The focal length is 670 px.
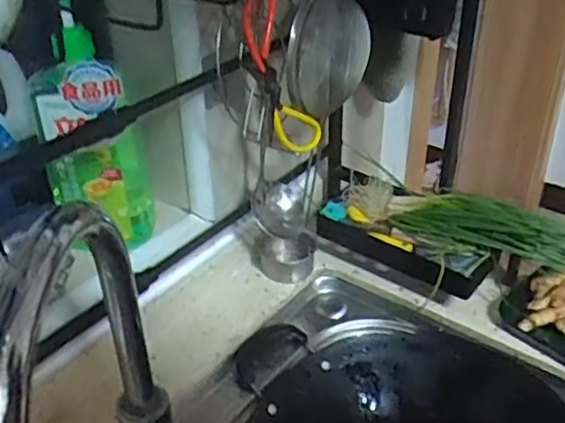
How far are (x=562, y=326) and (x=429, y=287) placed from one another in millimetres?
151

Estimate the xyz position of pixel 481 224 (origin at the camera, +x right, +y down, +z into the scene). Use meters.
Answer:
(0.215, 0.014, 0.714)

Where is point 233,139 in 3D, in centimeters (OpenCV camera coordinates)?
(-5.4, -8.0, 74.8)

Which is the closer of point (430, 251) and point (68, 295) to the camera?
point (68, 295)

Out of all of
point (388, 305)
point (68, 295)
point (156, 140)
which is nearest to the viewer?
point (68, 295)

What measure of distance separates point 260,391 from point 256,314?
0.088m

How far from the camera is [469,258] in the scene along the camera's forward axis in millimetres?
743

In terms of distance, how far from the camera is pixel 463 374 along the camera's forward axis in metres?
0.738

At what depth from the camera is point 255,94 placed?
0.662 metres

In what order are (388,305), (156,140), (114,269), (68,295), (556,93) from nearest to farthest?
(114,269), (68,295), (156,140), (388,305), (556,93)

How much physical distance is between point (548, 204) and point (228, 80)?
1916mm

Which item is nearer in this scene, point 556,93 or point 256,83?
point 256,83

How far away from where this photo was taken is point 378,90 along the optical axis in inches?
34.61

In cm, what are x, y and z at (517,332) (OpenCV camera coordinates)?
(25.7, 13.2, 71.6)

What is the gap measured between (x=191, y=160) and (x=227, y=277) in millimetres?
161

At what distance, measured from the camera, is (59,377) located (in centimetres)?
65.6

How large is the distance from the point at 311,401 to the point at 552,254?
12.38 inches

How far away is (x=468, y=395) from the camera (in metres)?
0.724

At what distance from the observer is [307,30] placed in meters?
0.672

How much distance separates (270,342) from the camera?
2.499 ft

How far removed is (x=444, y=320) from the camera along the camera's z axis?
2.512 ft

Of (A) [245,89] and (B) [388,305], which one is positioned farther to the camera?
(B) [388,305]

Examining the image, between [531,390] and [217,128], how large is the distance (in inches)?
17.17
